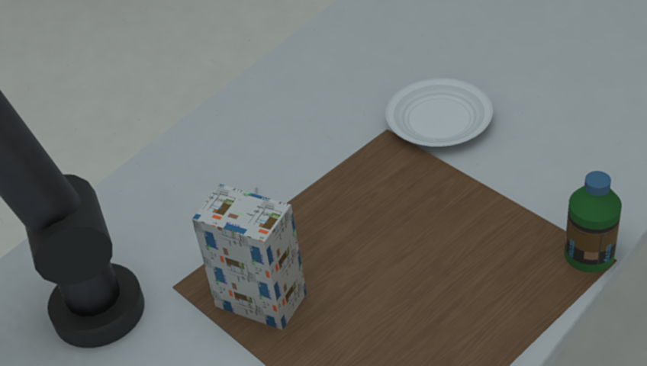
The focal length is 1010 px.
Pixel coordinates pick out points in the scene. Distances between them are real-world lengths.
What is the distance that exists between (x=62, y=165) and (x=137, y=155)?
1.00 metres

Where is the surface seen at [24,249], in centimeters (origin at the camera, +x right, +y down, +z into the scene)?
(-41.5, 9.3, 139.7)

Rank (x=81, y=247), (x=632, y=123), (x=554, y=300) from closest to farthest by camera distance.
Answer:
1. (x=81, y=247)
2. (x=554, y=300)
3. (x=632, y=123)

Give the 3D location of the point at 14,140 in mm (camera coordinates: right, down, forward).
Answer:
(-325, -44, 1056)

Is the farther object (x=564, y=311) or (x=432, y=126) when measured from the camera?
(x=432, y=126)

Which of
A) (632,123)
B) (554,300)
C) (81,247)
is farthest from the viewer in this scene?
(632,123)

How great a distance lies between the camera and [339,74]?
63.50 inches

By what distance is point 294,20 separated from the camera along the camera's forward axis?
280.6cm

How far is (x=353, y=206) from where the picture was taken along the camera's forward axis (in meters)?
1.39

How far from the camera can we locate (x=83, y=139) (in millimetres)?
2520

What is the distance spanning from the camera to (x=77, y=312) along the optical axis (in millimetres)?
1247

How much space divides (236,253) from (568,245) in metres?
0.42

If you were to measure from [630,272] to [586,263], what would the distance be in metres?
0.84

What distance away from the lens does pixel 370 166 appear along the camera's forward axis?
4.738ft

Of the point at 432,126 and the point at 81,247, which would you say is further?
the point at 432,126

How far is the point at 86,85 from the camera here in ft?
8.81

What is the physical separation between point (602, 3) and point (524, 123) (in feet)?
1.11

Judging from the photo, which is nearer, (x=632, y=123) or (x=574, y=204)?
(x=574, y=204)

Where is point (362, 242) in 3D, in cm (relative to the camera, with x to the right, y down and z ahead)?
(5.2, 8.0, 133.8)

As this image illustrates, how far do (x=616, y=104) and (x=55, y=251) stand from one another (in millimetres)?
841

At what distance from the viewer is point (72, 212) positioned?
3.759 ft

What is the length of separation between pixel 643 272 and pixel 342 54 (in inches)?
32.34

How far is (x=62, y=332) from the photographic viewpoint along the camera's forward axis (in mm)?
1247
